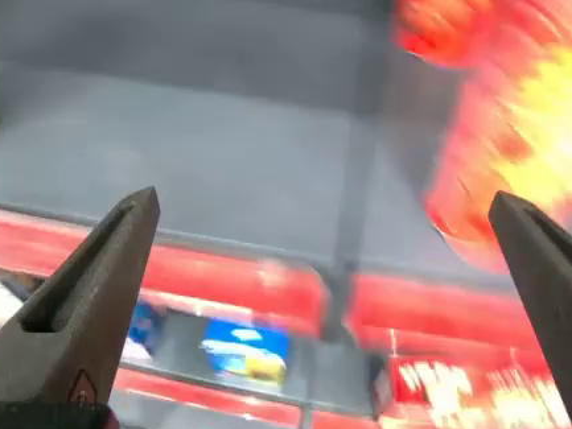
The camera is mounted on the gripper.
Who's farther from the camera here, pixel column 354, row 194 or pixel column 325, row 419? pixel column 325, row 419
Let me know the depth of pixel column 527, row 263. 4.1 inches
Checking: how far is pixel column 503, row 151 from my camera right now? 8.1 inches
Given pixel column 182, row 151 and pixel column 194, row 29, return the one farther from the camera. pixel column 194, row 29
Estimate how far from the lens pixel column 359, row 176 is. 11.6 inches
